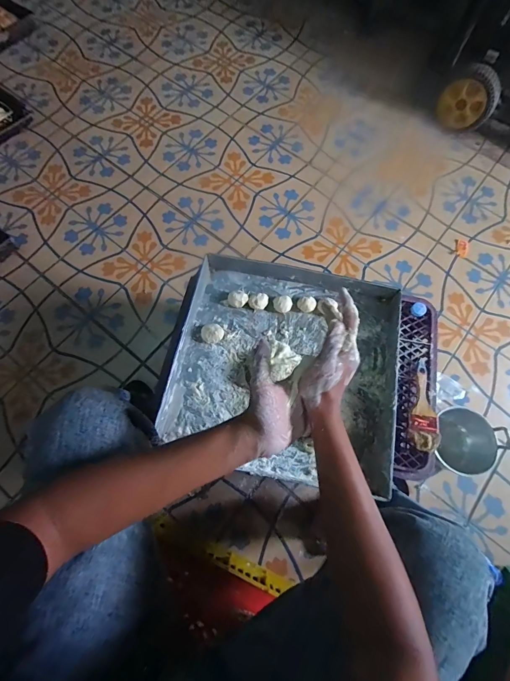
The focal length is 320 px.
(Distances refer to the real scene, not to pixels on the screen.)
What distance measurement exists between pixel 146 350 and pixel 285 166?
0.905 metres

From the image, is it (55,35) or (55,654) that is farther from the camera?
(55,35)

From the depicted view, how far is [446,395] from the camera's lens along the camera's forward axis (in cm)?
95.7

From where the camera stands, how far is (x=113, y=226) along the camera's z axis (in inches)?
45.45

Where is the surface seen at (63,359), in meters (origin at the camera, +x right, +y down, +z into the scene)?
(-0.591, 0.059, 0.978)

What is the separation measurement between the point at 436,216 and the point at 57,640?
4.844ft

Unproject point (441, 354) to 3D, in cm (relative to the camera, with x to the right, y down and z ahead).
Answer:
(61.0, 4.6, 103.2)

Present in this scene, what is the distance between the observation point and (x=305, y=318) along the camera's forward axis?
75.4 cm

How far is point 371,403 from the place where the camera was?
0.676 meters

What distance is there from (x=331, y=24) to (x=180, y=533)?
219.0cm

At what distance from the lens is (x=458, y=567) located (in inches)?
14.27

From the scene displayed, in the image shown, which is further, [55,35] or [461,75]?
[55,35]

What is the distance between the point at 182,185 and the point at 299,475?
111.3 centimetres

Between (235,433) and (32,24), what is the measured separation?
6.958ft

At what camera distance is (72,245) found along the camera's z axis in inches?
44.87

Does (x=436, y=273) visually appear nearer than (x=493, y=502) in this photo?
No

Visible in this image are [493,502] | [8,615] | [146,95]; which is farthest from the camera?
[146,95]

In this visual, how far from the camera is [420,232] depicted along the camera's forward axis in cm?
117.4

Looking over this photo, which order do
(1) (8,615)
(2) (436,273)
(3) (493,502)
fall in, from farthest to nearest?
(2) (436,273), (3) (493,502), (1) (8,615)

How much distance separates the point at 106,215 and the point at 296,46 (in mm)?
1259

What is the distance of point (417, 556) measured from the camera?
1.225 ft

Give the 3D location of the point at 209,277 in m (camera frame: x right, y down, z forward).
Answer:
(-0.111, -0.153, 0.771)

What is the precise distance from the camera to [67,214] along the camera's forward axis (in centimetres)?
117.4
